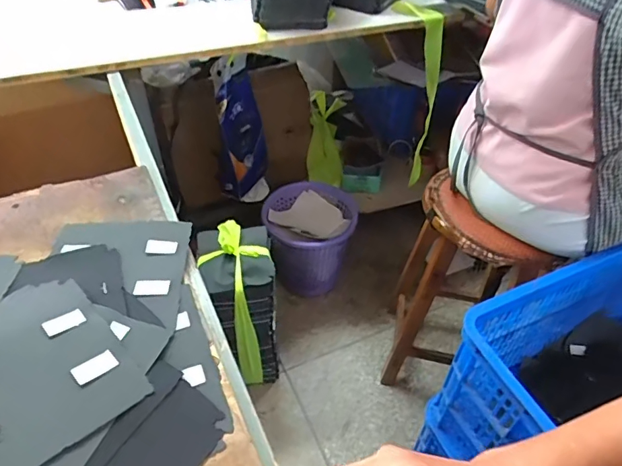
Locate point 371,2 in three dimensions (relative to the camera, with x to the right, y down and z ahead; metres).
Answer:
(0.173, -0.663, 1.327)

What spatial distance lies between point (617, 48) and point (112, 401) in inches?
26.83

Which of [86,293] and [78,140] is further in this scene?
[78,140]

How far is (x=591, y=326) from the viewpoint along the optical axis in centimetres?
102.9

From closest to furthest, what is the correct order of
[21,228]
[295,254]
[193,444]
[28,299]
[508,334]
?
[193,444] → [28,299] → [21,228] → [508,334] → [295,254]

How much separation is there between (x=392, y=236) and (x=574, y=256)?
30.64 inches

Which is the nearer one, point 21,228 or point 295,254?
point 21,228

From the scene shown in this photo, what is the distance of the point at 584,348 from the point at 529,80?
0.636 metres

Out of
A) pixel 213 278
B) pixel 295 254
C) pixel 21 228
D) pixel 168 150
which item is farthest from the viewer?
pixel 168 150

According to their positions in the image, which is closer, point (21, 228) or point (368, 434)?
point (21, 228)

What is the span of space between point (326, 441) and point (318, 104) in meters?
1.369

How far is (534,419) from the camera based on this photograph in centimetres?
60.3

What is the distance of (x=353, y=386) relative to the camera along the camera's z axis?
4.242 feet

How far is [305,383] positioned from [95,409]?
97.0 centimetres

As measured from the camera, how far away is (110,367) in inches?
17.29

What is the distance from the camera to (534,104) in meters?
0.681

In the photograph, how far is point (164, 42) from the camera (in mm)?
1522

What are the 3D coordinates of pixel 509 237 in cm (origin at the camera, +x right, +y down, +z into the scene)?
(36.5, 0.8, 85.1)

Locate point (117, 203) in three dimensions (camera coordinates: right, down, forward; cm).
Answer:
(-27.7, -4.2, 66.1)

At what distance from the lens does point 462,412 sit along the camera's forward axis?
0.793 metres

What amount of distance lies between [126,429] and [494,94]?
2.350 ft

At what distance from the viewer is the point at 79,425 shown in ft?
1.302

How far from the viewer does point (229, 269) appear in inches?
41.65
